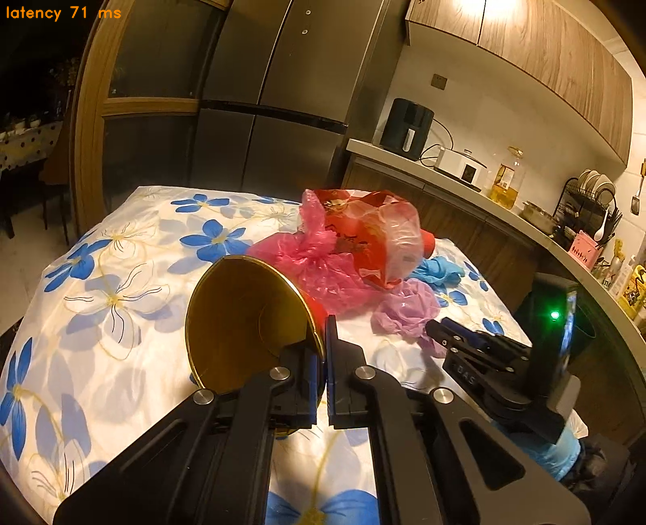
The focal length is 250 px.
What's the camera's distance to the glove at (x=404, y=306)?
0.246 meters
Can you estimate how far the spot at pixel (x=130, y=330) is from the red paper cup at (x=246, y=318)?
0.104 meters
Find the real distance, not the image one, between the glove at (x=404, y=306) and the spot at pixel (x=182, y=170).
1.308 meters
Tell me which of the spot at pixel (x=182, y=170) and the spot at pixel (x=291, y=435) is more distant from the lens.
the spot at pixel (x=182, y=170)
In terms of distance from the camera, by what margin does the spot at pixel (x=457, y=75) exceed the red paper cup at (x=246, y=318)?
0.845 meters
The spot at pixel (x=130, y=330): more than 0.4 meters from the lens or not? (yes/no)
no
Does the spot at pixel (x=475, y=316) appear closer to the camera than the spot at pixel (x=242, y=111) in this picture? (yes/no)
yes
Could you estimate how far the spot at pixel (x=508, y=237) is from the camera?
0.826 meters
